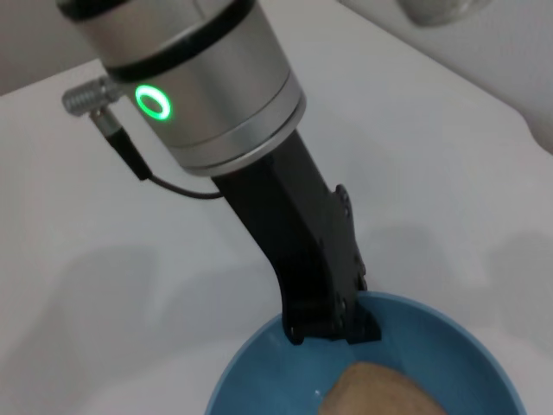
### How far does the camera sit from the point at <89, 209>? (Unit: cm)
49.2 cm.

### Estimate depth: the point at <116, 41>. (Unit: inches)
7.8 in.

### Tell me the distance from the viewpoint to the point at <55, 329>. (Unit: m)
0.407 m.

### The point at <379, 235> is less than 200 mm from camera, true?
No.

